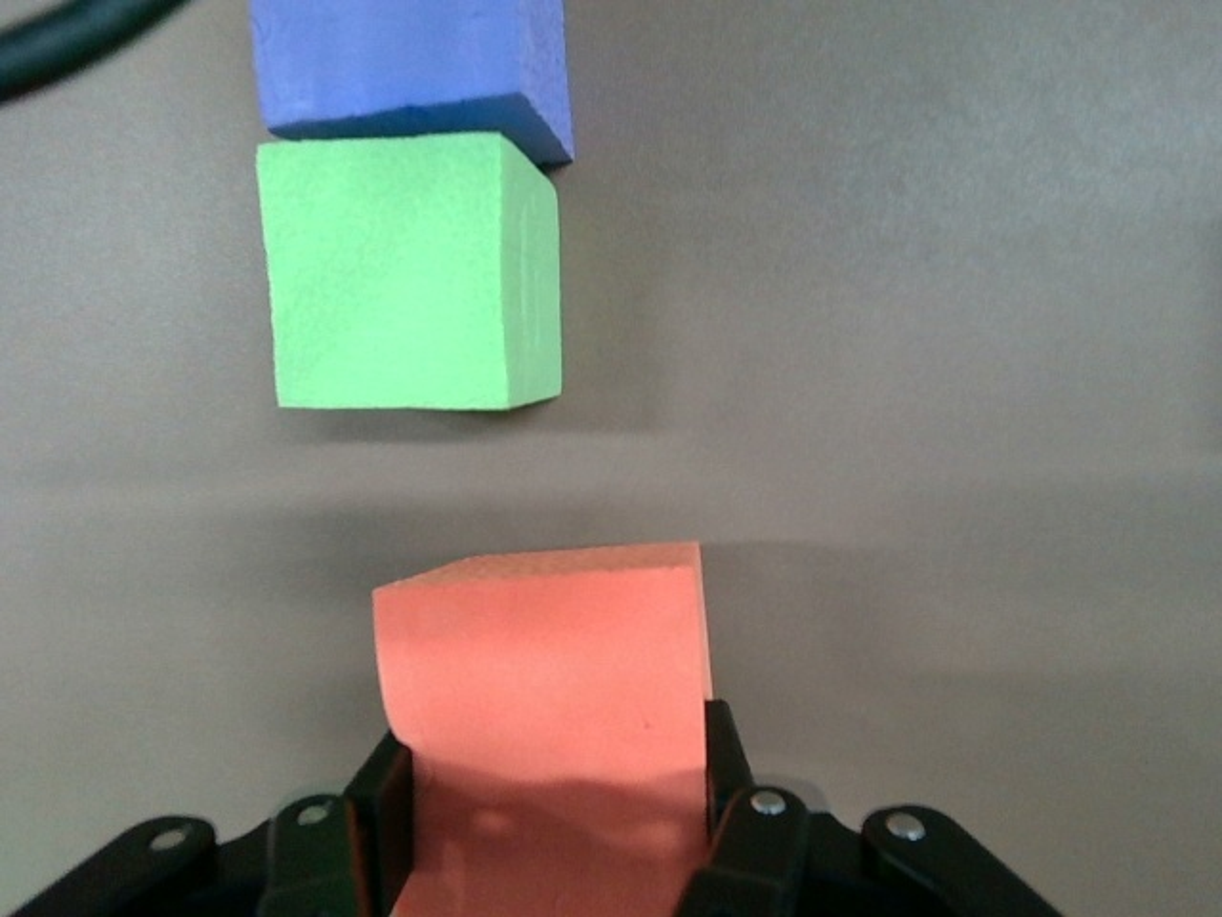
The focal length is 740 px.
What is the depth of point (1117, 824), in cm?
21.5
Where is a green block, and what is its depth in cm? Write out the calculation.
Location: (413, 249)
Endpoints: (405, 140), (418, 407)
Span in pixels = sqrt((418 - 405)^2 + (407 - 140)^2) = 267 px
Physical span ≈ 5.6 cm
Distance = focal length * physical span / span in pixels = 740 * 5.6 / 267 = 15.5 cm
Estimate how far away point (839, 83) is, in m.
0.198
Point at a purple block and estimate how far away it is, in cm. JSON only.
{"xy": [346, 67], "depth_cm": 15.5}
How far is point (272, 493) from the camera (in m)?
0.240
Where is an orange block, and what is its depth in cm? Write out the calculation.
Location: (545, 677)
Endpoints: (414, 747), (703, 727)
Span in pixels = sqrt((703 - 414)^2 + (747 - 727)^2) = 290 px
Physical span ≈ 5.1 cm
Distance = focal length * physical span / span in pixels = 740 * 5.1 / 290 = 13.0 cm
